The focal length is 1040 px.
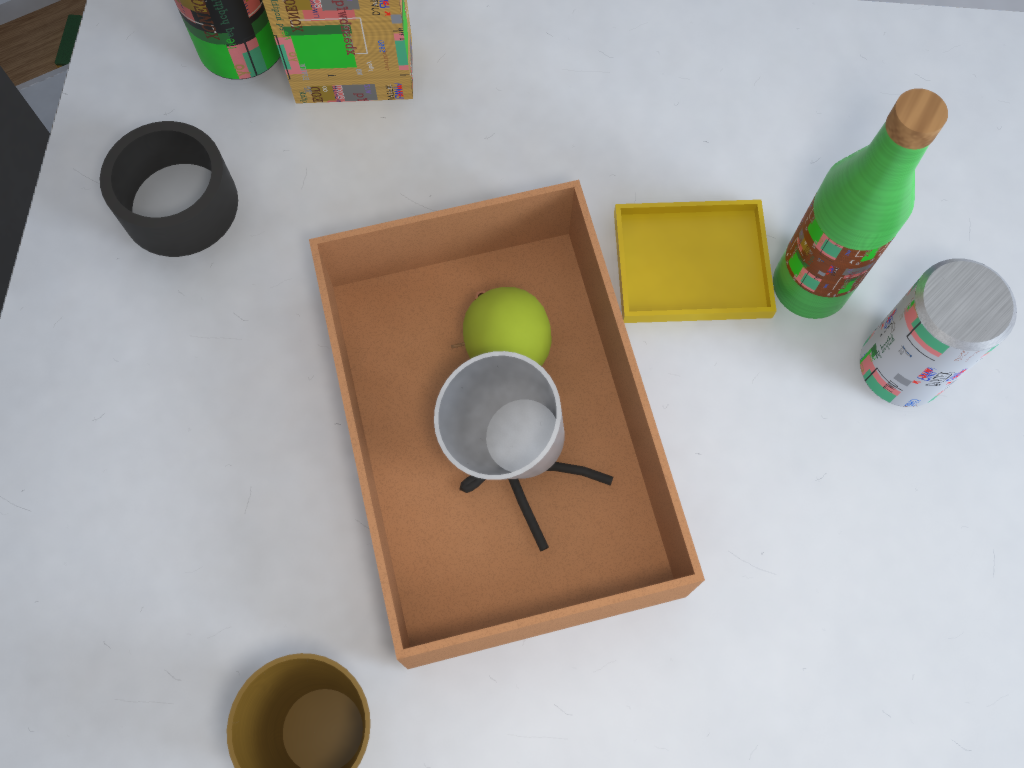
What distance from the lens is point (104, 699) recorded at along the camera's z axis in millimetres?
706

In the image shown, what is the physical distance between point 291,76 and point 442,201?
15.6 centimetres

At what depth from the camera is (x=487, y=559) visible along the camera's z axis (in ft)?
2.414

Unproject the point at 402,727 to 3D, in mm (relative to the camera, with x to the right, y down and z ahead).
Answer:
(-74, 231, 700)

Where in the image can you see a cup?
(500,417)

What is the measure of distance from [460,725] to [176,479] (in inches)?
10.65

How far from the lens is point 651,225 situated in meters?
0.827

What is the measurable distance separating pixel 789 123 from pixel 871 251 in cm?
20.9

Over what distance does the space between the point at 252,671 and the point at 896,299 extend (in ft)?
1.815

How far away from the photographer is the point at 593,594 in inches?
28.65

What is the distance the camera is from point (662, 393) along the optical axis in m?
0.782

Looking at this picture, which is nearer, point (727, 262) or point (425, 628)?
point (425, 628)

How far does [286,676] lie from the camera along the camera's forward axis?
2.148 ft

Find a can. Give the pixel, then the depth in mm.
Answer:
(938, 332), 669 mm

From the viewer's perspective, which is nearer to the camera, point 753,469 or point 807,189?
point 753,469

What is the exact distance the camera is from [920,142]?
600 millimetres

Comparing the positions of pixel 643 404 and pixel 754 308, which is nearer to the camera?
pixel 643 404

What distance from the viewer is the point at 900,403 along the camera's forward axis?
0.769 meters

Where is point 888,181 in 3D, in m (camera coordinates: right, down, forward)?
(0.232, -0.125, 0.639)
